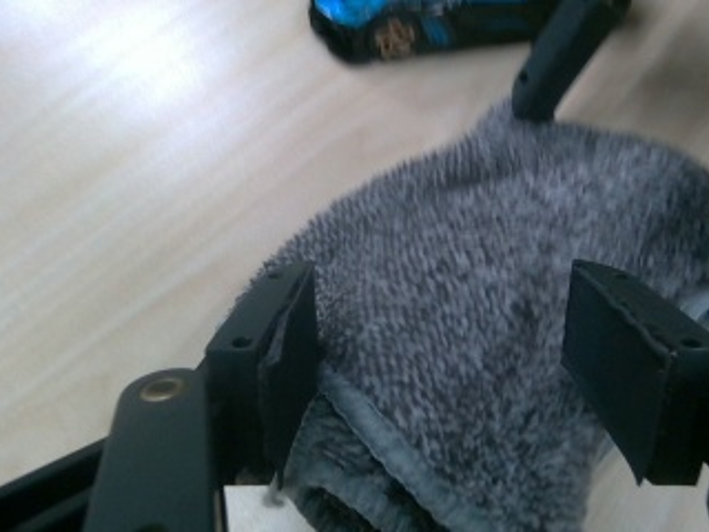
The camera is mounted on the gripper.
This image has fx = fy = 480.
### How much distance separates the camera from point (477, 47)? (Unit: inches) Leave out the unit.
8.2

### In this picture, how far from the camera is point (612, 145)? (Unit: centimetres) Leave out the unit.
15.6

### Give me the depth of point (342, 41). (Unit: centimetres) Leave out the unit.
20.5

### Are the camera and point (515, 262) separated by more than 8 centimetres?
Yes

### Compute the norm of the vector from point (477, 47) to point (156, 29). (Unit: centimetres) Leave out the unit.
14.8

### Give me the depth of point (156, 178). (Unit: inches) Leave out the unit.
7.4

